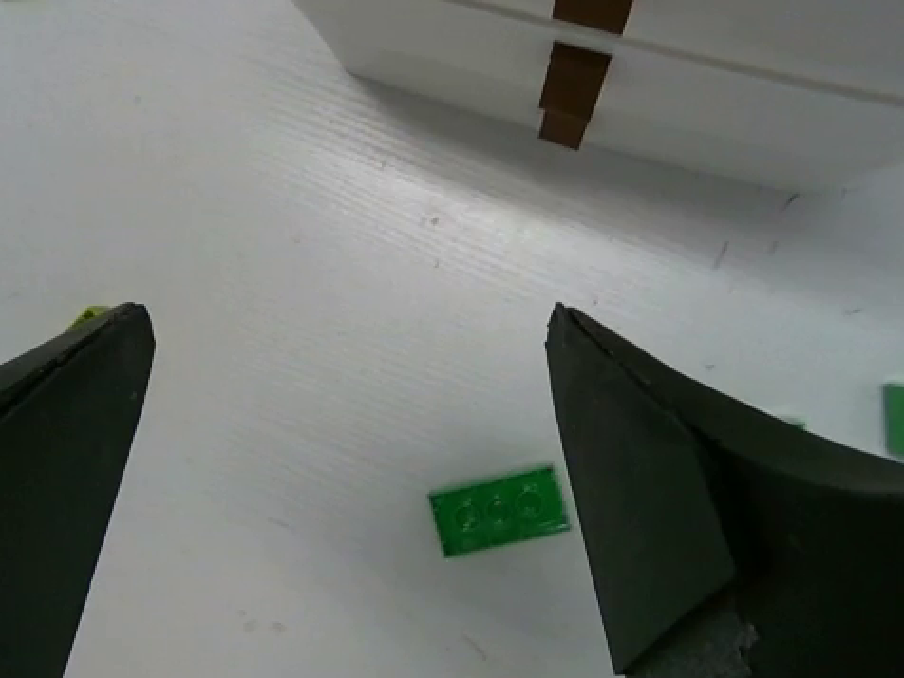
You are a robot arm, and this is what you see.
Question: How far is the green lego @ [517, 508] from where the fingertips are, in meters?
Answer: 0.252

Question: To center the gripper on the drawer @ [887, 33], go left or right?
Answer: right

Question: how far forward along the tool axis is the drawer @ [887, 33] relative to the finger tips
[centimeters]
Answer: 6.8

